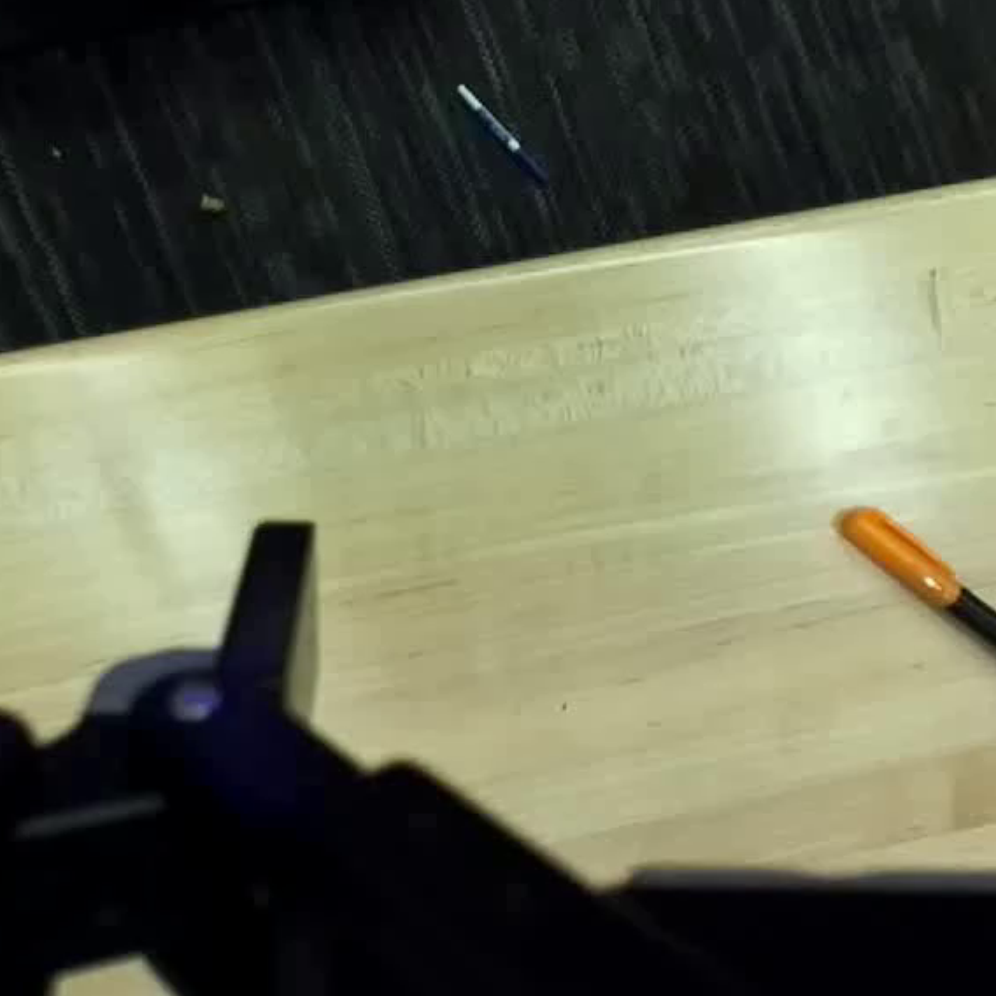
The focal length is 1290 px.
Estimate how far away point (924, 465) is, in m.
0.418
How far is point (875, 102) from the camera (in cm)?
141.2
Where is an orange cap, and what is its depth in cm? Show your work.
Pixel: (868, 528)
Opposite edges: (847, 512), (957, 600)
Apparent size = √((957 − 847)² + (600 − 512)²) = 141 px
True size ≈ 4.4 cm
Depth = focal length × true size ÷ apparent size = 1290 × 4.4 ÷ 141 = 40.3 cm
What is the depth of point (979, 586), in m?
0.422
